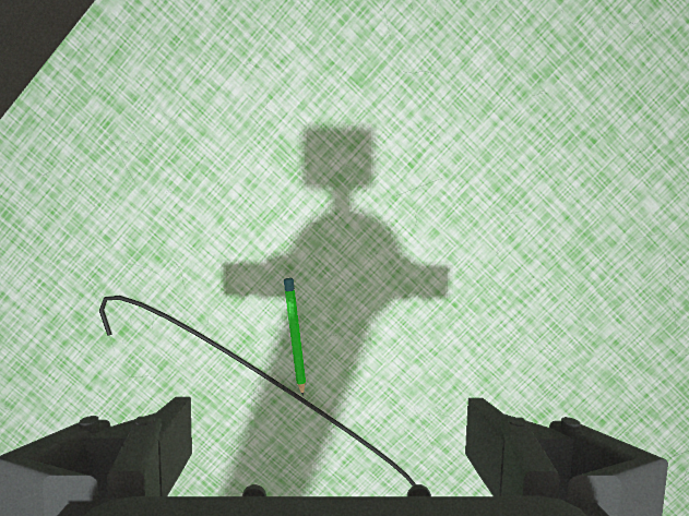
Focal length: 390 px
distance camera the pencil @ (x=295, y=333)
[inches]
about 13.6 inches
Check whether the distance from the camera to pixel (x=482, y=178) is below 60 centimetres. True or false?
true
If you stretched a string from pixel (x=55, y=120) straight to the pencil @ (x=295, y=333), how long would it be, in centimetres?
about 27.4 centimetres
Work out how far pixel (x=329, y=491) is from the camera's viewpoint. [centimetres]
about 37.2 centimetres
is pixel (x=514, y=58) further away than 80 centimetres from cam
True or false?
false
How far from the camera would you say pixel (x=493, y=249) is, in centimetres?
about 35.5 centimetres
